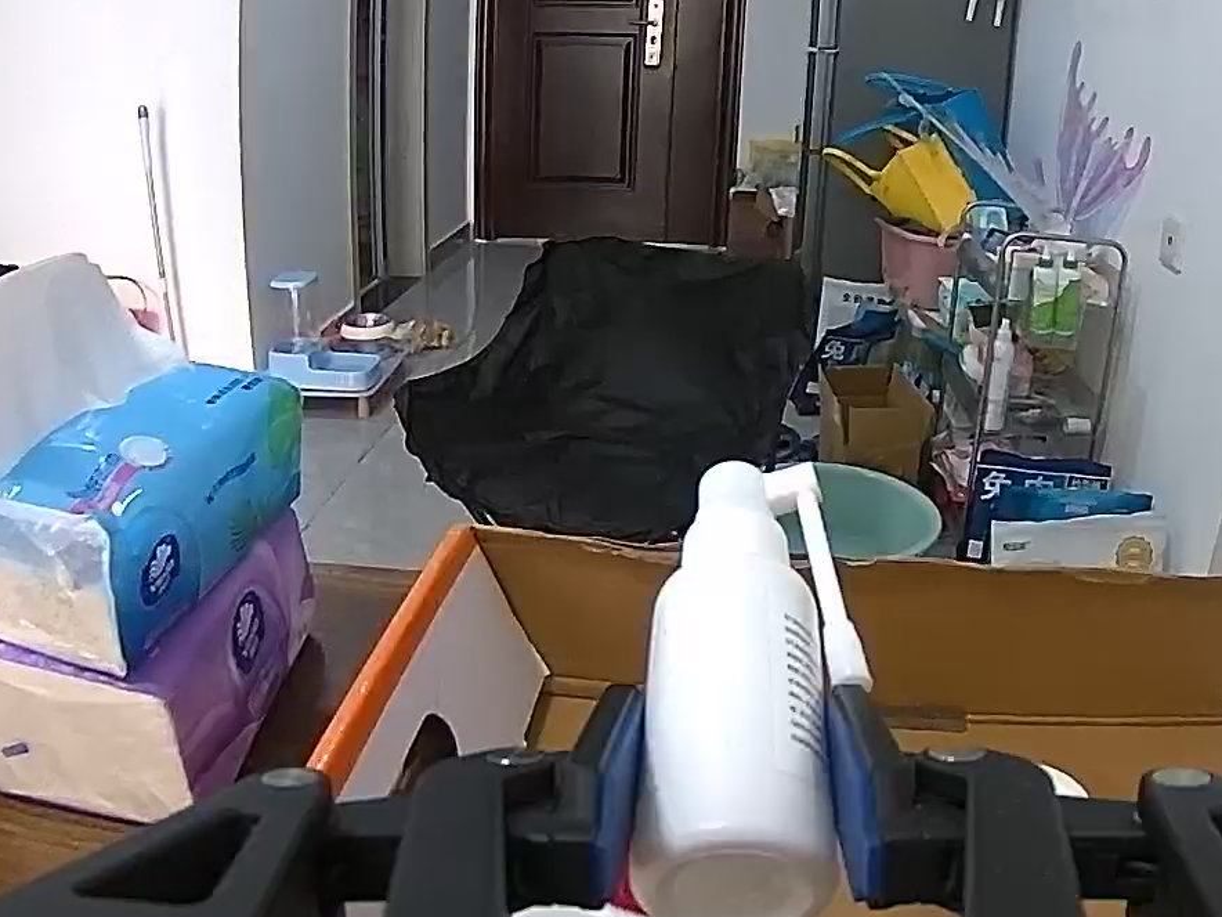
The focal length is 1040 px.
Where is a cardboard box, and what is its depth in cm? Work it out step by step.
Location: (878, 423)
Endpoints: (821, 422), (932, 425)
Apparent size = √((932 − 821)² + (425 − 422)²) = 111 px
Real size ≈ 23.8 cm
Depth = focal length × real size ÷ apparent size = 1040 × 23.8 ÷ 111 = 223.0 cm
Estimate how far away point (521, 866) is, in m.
0.095
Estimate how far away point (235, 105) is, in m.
2.237
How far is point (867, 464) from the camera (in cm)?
215.6
